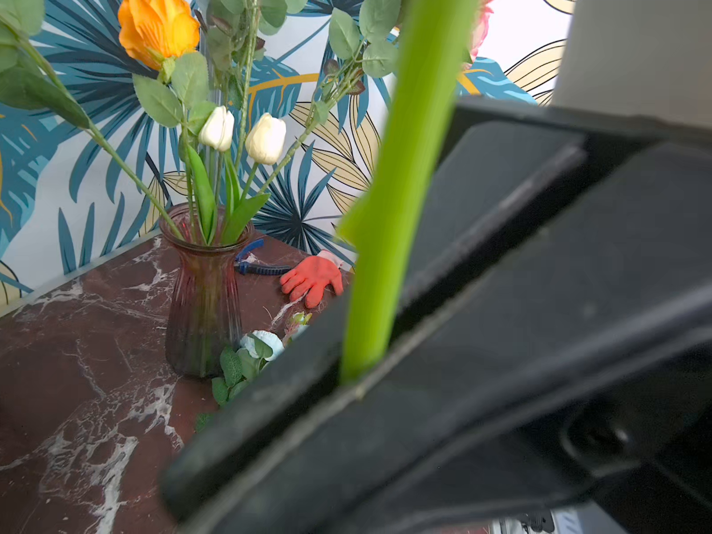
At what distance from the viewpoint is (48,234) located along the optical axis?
43.5 centimetres

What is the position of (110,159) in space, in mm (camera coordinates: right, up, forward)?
(-447, 182, 499)

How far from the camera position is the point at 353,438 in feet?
0.11

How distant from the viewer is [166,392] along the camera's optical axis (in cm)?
37.6

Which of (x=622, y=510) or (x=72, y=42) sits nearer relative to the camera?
(x=622, y=510)

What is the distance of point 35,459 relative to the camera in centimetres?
28.0

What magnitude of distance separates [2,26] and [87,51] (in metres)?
0.33

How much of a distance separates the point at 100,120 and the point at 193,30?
30.7 cm

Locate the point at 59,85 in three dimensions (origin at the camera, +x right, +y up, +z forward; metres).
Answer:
(-0.226, 0.130, 0.205)

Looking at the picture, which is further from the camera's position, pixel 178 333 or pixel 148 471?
pixel 178 333

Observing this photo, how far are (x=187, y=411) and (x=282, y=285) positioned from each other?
280mm

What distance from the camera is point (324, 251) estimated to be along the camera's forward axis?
77.0cm

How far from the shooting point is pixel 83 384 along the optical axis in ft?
1.14

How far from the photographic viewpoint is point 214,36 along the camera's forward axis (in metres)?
0.32

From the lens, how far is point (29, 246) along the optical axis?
1.356ft

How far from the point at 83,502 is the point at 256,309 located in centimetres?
32.2

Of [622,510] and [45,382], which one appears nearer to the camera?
[622,510]

